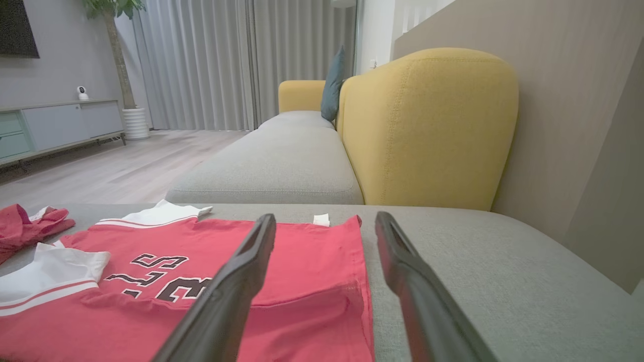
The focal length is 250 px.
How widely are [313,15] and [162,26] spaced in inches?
78.49

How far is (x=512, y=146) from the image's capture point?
23.06 inches

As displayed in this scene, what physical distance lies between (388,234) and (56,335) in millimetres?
312

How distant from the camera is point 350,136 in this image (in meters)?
1.089

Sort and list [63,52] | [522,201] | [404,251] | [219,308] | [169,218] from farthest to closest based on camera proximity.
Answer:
[63,52] → [522,201] → [169,218] → [404,251] → [219,308]

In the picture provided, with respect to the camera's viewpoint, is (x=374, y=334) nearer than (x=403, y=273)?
No

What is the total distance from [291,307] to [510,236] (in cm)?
38.7

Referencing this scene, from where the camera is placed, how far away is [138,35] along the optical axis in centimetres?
320.3

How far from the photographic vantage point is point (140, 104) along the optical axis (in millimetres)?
3340

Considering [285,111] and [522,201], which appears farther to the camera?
[285,111]

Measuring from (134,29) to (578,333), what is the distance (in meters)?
4.709

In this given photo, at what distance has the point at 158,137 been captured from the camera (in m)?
3.168

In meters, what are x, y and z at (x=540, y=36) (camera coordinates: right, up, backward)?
(0.466, 0.353, -0.504)

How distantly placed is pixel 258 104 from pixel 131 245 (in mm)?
3646

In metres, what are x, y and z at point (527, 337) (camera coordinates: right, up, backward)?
(0.193, -0.128, -0.226)

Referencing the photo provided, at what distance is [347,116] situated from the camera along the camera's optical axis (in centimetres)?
133.7

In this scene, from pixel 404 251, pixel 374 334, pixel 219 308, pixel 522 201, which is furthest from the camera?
pixel 522 201

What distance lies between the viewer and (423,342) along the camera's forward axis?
0.207ft

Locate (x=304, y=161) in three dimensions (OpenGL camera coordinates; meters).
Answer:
(-0.060, 0.134, -0.822)

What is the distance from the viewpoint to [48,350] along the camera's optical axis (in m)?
0.201

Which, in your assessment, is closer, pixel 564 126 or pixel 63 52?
pixel 564 126

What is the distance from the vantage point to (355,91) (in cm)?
108.6

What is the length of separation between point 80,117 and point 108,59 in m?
1.182
